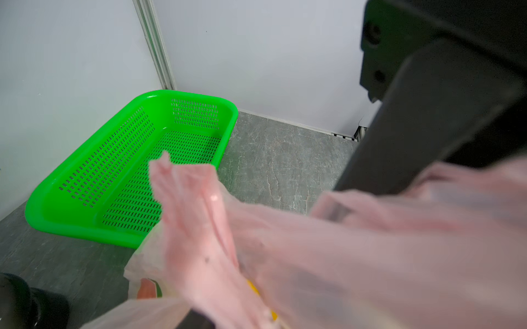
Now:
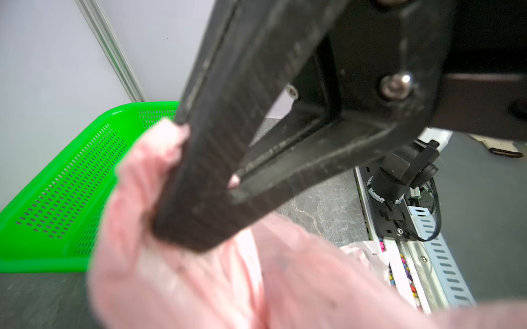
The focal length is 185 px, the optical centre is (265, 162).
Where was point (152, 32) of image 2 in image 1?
[193, 24]
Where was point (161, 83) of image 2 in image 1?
[192, 72]
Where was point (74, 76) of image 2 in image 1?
[116, 55]
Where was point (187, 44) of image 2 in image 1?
[224, 40]
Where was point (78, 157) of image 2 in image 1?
[114, 135]
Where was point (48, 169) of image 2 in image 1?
[89, 142]
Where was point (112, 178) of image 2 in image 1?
[139, 157]
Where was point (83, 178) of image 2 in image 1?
[116, 155]
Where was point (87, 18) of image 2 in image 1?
[136, 1]
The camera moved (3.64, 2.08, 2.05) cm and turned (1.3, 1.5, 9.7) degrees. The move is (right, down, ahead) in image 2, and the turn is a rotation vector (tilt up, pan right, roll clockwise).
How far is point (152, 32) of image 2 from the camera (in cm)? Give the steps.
In image 1: (193, 24)
Lens distortion: small, but non-square pixels can throw off triangulation
Estimated depth ≈ 54.0 cm
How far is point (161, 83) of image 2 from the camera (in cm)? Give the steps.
In image 1: (192, 72)
Lens distortion: small, but non-square pixels can throw off triangulation
Estimated depth ≈ 64.1 cm
